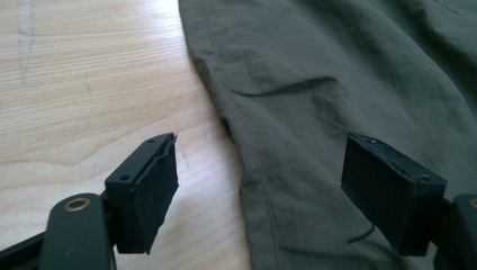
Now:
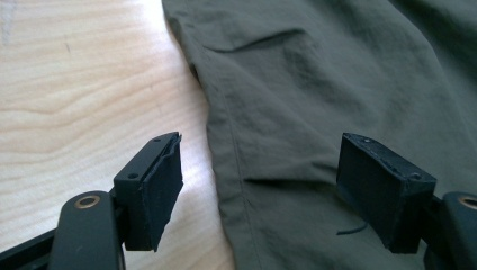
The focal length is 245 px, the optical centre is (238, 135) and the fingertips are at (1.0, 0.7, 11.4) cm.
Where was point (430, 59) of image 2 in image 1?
[462, 111]
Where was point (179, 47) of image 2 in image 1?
[204, 89]
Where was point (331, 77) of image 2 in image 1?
[362, 128]
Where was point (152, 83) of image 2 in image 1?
[177, 130]
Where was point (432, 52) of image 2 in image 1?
[462, 103]
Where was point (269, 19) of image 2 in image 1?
[297, 61]
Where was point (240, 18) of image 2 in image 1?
[268, 60]
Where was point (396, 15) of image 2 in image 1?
[427, 62]
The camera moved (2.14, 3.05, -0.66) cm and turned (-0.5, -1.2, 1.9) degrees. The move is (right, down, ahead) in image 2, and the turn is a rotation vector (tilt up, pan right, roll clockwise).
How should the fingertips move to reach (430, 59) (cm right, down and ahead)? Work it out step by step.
Match in image 1: (462, 111)
Lens distortion: small
Without the rotation = (462, 111) rotated by (0.5, 1.2, -1.9) degrees = (471, 101)
Shift in y = 101 - 59 = 42 px
Pixels from centre = 101 - 135 = -34 px
Depth = (focal length * move down - pixels from centre * move ahead) / shift = (245 * 3.05 - (-34) * (-0.66)) / 42 = (747.25 - 22.44) / 42 = 724.81 / 42 = 17.3 cm
Right of the camera = (x - centre x) * depth / focal length = (430 - 238) * 17.3 / 245 = 13.6 cm
Down from the camera = (y - centre y) * depth / focal length = (59 - 135) * 17.3 / 245 = -5.4 cm
Offset = (right, down, depth) - fingertips = (13.6, -5.4, 17.3) - (1.0, 0.7, 11.4) = (12.6, -6.1, 5.9) cm
Would closing now pinch that exact spot? no
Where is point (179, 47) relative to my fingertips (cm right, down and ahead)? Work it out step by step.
Match in image 1: (204, 89)
Lens distortion: small
Without the rotation = (204, 89) rotated by (0.5, 1.2, -1.9) degrees = (208, 88)
Shift in y = 88 - 47 = 41 px
Pixels from centre = 88 - 135 = -47 px
Depth = (focal length * move down - pixels from centre * move ahead) / shift = (245 * 3.05 - (-47) * (-0.66)) / 41 = (747.25 - 31.02) / 41 = 716.23 / 41 = 17.5 cm
Right of the camera = (x - centre x) * depth / focal length = (179 - 238) * 17.5 / 245 = -4.2 cm
Down from the camera = (y - centre y) * depth / focal length = (47 - 135) * 17.5 / 245 = -6.3 cm
Offset = (right, down, depth) - fingertips = (-4.2, -6.3, 17.5) - (1.0, 0.7, 11.4) = (-5.2, -7.0, 6.1) cm
Would closing now pinch that exact spot? no
